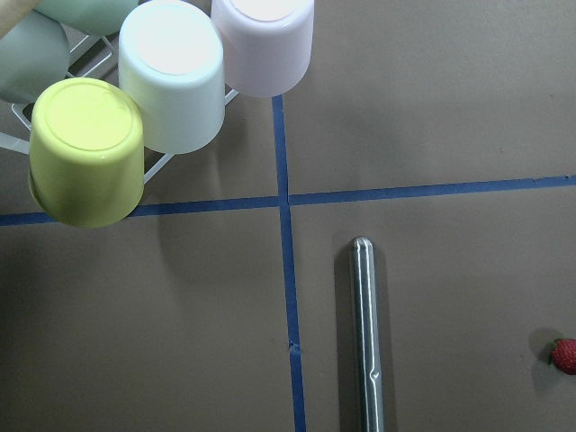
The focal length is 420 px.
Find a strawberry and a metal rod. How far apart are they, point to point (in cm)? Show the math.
Strawberry: at (562, 355), depth: about 36.8 cm
Metal rod: at (363, 247), depth: about 36.8 cm
Offset across the image: about 20.1 cm
Depth offset = 36.8 - 36.8 = 0.0 cm
Distance = sqrt(offset across the image^2 + depth offset^2) = sqrt(20.1^2 + 0.0^2) = 20.1 cm
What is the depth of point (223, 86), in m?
0.27
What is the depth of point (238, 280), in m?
0.38
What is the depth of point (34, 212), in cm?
38.0
